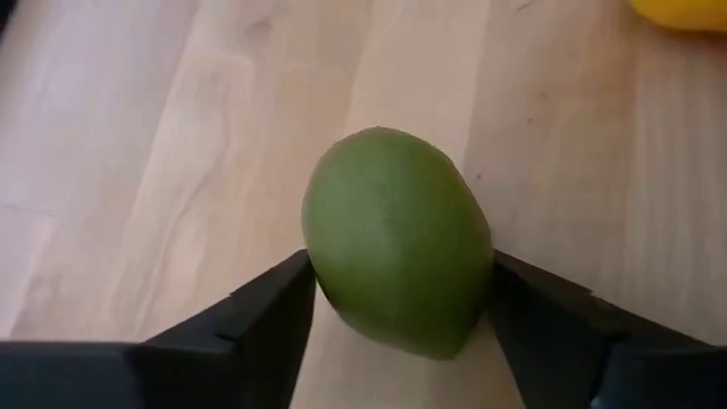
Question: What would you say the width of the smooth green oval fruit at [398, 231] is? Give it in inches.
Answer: 1.9in

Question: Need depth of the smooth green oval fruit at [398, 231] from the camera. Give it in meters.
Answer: 0.076m

